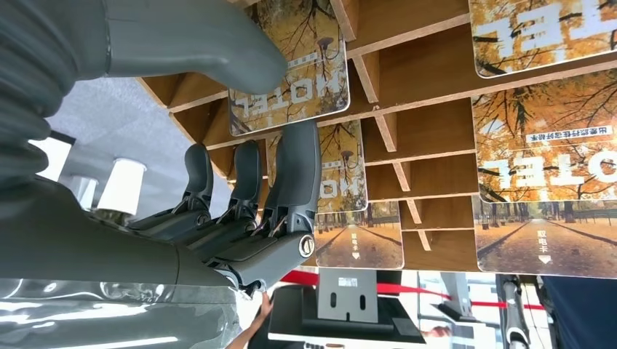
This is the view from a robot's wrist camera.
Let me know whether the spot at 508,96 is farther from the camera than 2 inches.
yes
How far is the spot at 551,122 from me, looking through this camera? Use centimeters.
About 12.4 centimeters.
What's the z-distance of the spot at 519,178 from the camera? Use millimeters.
It's roughly 130 millimeters from the lens.
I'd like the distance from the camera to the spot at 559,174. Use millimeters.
Its depth is about 123 millimeters.
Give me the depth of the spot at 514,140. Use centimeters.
Somewhere near 13.0 centimeters.
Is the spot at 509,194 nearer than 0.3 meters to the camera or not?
yes
